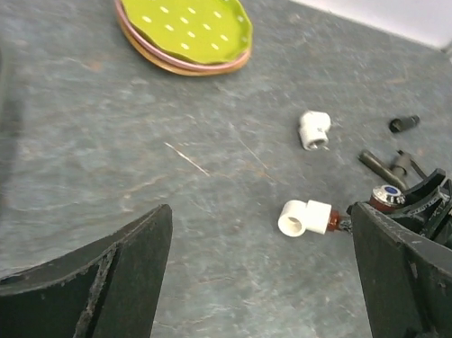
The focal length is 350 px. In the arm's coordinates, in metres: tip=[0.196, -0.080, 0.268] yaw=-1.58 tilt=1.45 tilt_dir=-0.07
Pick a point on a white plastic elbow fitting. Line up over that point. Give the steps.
White plastic elbow fitting: at (300, 217)
Where the gripper would land: (152, 311)
Gap right in the image ≈ 0.149 m
Gap up in the image ≈ 0.112 m
Image right, in the arm's axes = (cos(yaw), sin(yaw)) = (cos(-1.58), sin(-1.58)) = (-0.009, -1.000)
Image up, in the arm's axes = (-sin(yaw), cos(yaw)) = (1.000, -0.009)
Move = gap right × image right + gap up × image up = 0.149 × (-0.009, -1.000) + 0.112 × (1.000, -0.009) = (0.111, -0.150) m
Target = tip + move = (0.196, -0.080) + (0.111, -0.150) = (0.307, -0.230) m
Length of the move = √(0.111² + (-0.150)²) = 0.187 m
Lined up before the move (within 0.02 m)? 0.187 ≥ 0.02, so no
